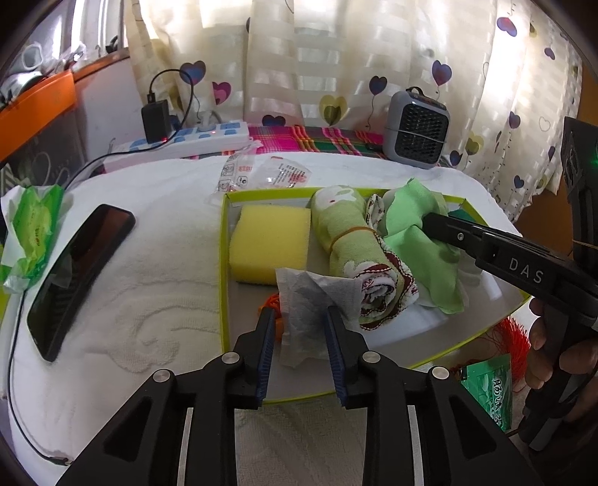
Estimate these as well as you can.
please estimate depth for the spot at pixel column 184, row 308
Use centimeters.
~14.3 cm.
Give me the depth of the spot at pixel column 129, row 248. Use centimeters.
~16.2 cm.
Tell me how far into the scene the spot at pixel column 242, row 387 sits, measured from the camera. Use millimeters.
~66 mm.
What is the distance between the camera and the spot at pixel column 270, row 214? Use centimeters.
~16.4 cm.
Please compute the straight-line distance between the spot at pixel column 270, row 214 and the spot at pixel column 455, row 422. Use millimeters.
~159 mm.
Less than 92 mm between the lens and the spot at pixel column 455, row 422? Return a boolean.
True
